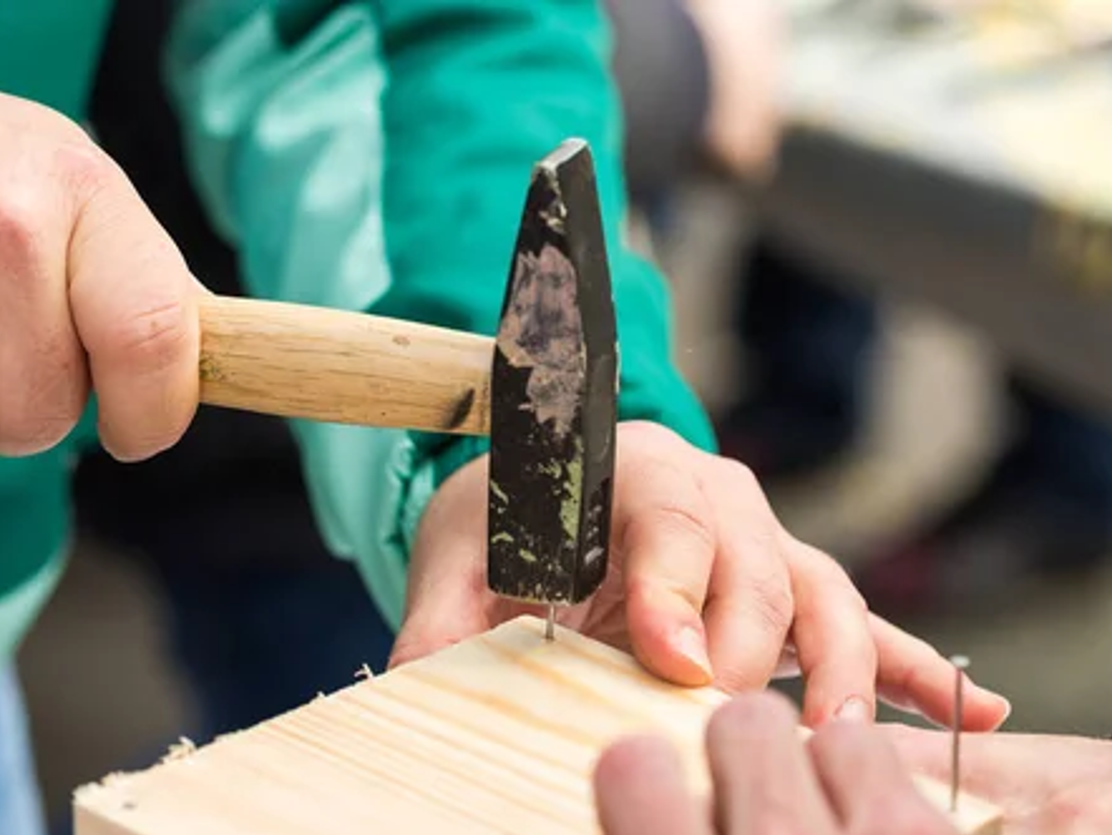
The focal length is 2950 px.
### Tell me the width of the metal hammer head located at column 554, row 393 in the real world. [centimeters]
2.9 centimeters

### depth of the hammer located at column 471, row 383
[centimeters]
71.0 centimeters

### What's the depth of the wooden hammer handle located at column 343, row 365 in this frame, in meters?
0.714 meters

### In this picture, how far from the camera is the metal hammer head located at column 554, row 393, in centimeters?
69.4 centimeters

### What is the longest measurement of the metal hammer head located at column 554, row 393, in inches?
4.3 inches

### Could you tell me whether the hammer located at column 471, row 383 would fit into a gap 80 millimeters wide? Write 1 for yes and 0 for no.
0

